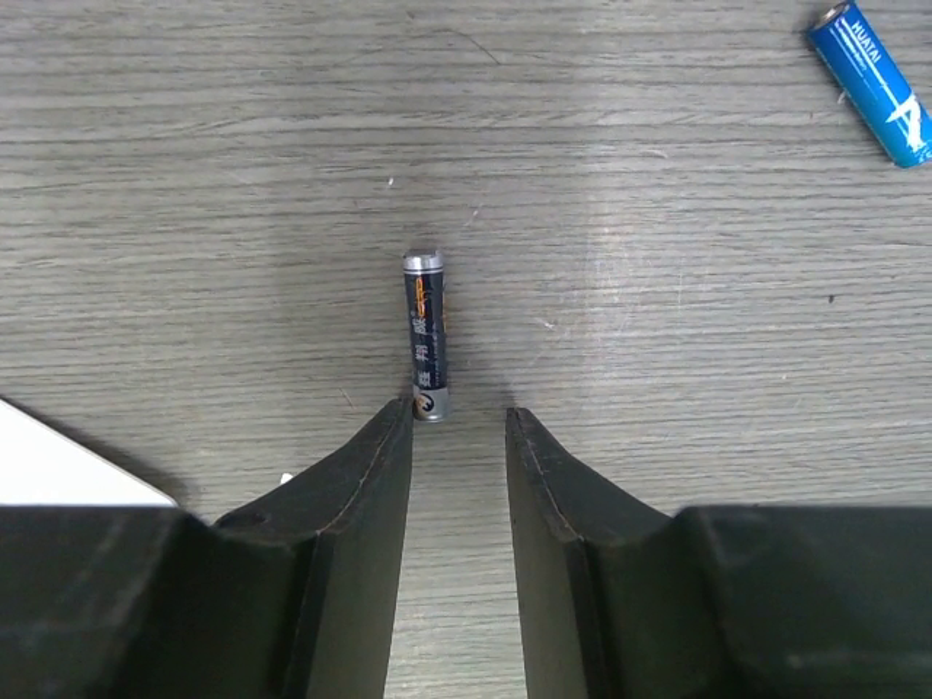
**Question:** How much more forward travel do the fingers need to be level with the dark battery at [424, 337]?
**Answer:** 0.3 in.

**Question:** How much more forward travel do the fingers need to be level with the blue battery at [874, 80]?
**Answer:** 1.9 in.

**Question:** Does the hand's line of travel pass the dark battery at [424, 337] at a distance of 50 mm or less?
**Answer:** Yep.

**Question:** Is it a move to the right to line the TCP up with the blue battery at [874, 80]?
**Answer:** Yep.

